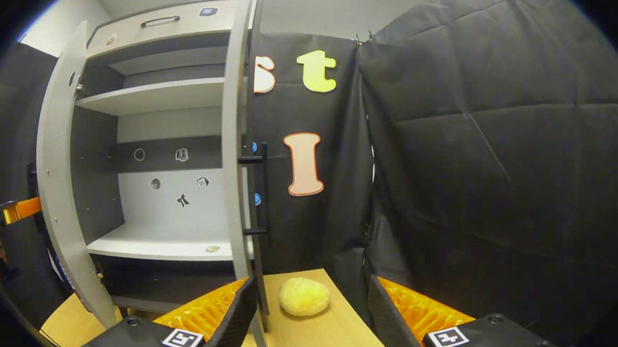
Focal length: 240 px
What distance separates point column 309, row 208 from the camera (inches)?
Approximately 41.7 in

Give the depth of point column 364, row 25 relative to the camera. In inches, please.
Approximately 44.3 in

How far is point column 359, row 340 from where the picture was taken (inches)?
Approximately 18.9 in

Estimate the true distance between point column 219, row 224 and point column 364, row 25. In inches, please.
Approximately 57.3 in

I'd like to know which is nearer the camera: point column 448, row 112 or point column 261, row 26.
Point column 448, row 112

